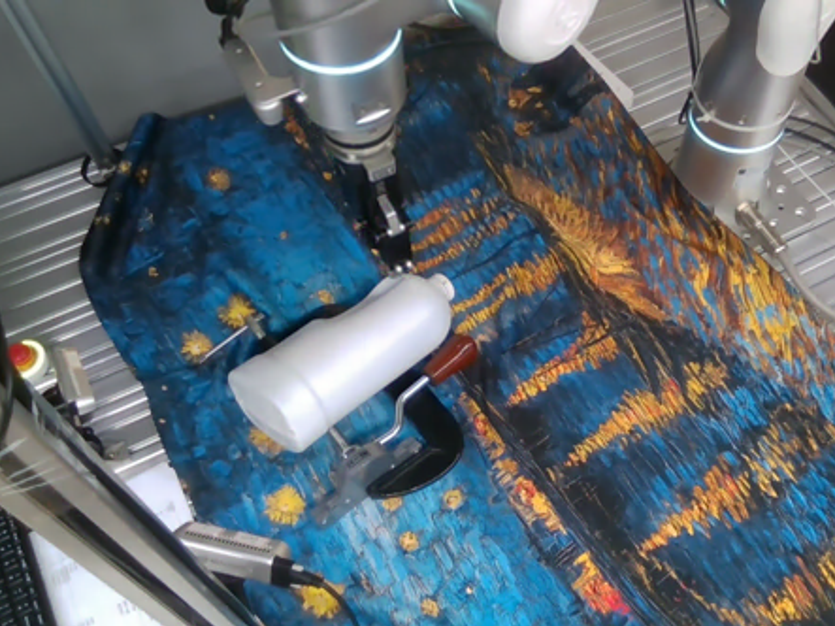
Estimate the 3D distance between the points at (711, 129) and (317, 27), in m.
0.581
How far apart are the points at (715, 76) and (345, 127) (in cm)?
49.0
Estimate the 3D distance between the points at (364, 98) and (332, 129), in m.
0.047
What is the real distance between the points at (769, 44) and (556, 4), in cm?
38.9
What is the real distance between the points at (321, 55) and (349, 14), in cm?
4.7
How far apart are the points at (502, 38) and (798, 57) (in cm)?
46.1
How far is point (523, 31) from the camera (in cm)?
65.2
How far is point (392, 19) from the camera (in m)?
0.705
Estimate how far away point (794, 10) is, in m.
0.903
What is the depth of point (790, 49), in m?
0.960
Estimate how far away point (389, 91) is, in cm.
75.2
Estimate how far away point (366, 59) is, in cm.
70.5
